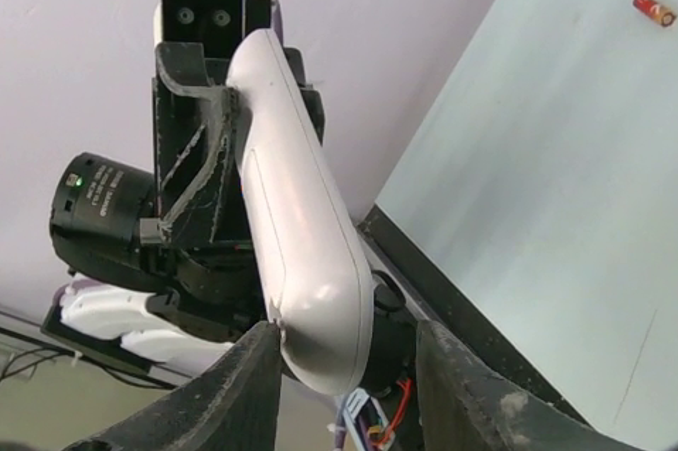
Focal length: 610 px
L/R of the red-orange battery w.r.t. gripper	right
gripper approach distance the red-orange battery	0.32 metres
